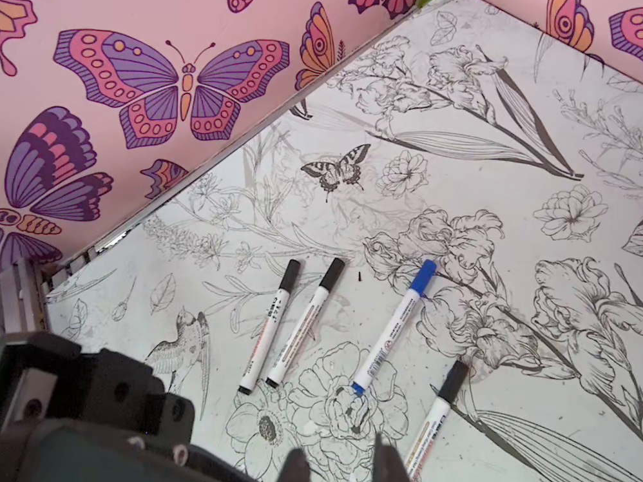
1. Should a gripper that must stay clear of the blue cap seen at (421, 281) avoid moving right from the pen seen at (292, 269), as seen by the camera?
yes
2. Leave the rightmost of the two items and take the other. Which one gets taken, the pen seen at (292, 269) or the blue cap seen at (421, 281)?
the pen
